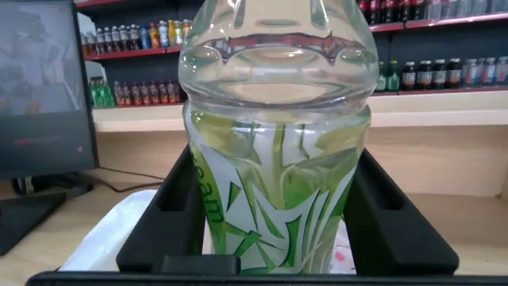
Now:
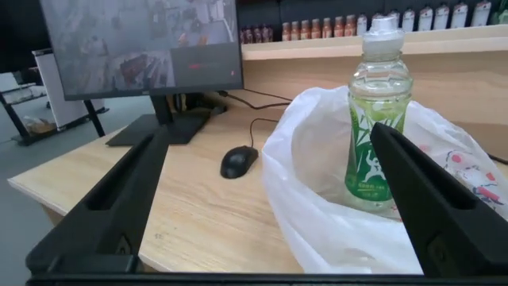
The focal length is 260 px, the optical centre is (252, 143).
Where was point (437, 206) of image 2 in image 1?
on the gripper
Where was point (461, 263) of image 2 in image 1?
on the gripper
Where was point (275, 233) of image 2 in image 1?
out of view
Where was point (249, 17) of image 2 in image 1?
[154, 71]
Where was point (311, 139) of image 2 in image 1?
hidden
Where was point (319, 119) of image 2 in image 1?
hidden
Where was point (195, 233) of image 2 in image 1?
out of view
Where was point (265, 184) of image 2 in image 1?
out of view
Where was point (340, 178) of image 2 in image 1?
out of view
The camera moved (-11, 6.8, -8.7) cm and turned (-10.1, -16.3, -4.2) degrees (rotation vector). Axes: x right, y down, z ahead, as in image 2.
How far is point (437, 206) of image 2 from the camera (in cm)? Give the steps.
In image 1: it moves with the camera, so can't triangulate
Depth by eye ~ 7.7 cm
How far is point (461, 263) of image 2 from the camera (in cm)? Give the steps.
In image 1: it moves with the camera, so can't triangulate
Depth by eye ~ 6.8 cm
